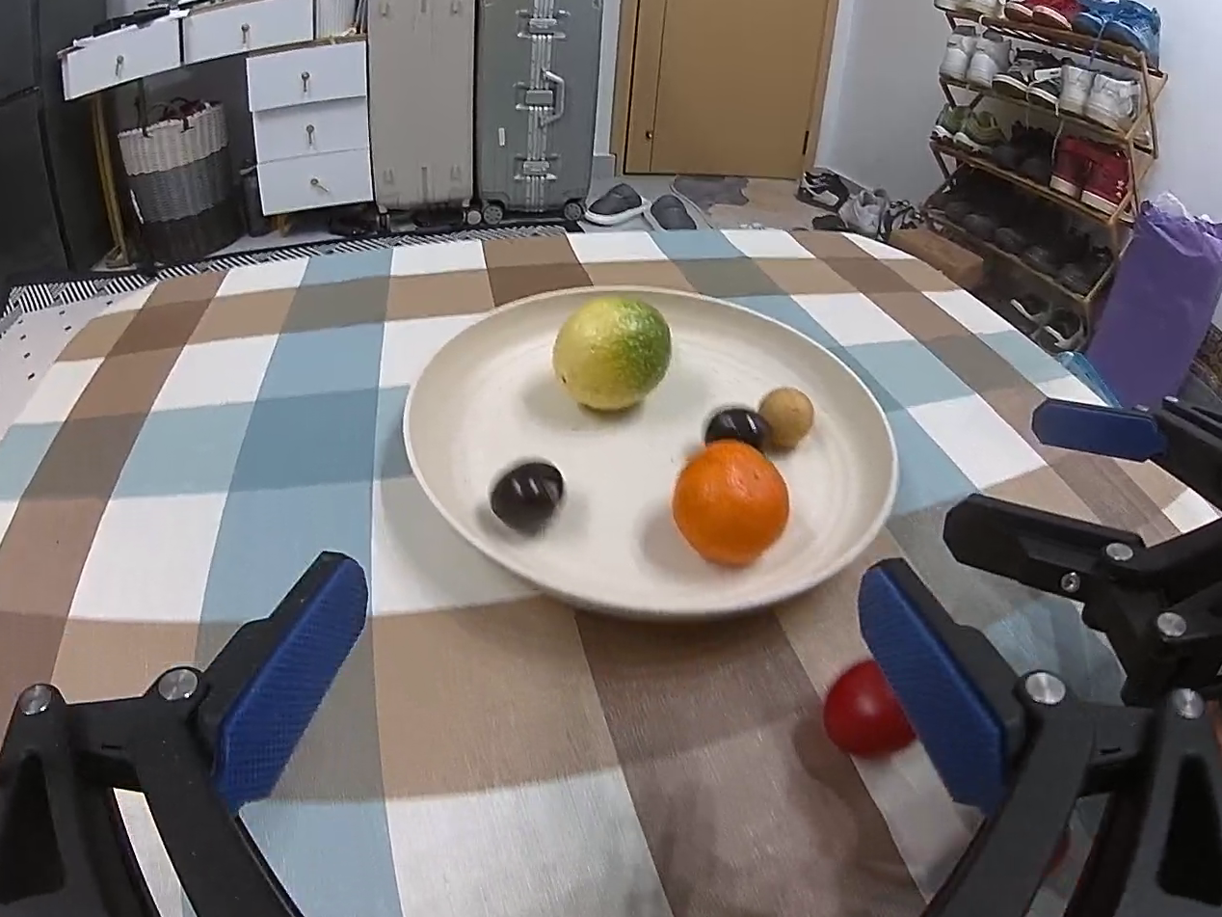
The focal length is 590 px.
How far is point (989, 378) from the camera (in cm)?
32.7
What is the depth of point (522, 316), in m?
0.291
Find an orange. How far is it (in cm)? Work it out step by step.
Location: (732, 494)
Endpoints: (689, 462), (771, 545)
Apparent size = √((771 - 689)² + (545 - 462)²) = 117 px
Real size ≈ 3.9 cm
Distance = focal length × real size / apparent size = 590 × 3.9 / 117 = 19.7 cm
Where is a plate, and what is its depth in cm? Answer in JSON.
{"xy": [486, 406], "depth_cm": 25.7}
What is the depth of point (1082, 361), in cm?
79.5
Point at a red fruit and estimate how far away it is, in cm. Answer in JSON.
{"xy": [861, 715], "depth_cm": 13.1}
